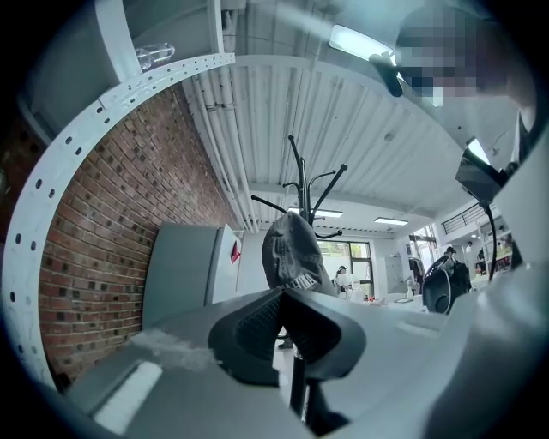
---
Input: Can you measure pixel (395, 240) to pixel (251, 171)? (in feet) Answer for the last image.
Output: roughly 18.7 ft
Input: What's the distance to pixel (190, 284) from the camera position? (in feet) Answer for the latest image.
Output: roughly 2.1 ft
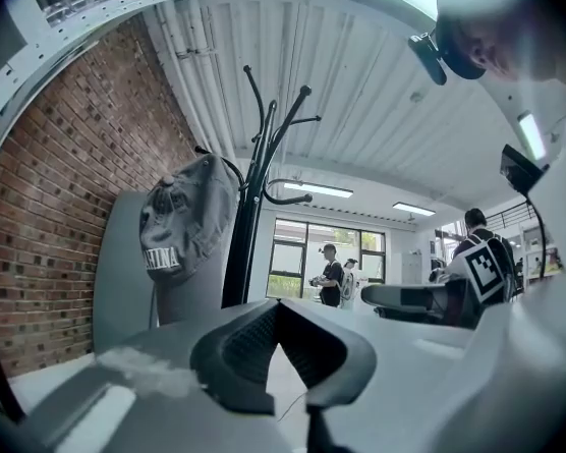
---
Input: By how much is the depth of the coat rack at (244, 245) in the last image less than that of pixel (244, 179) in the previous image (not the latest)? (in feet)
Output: 5.0 ft
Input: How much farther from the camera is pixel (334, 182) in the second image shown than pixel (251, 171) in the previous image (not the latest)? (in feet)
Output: 2.2 ft
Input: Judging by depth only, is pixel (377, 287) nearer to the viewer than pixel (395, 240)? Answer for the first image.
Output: yep
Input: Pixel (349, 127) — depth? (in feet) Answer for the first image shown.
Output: roughly 4.3 ft
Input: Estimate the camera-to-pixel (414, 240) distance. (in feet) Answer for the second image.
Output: roughly 13.4 ft
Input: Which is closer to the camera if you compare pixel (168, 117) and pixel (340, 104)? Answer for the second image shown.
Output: pixel (168, 117)
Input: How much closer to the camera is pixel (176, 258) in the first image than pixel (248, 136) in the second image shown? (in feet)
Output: 4.1 ft
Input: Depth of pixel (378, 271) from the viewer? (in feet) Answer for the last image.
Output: roughly 13.7 ft
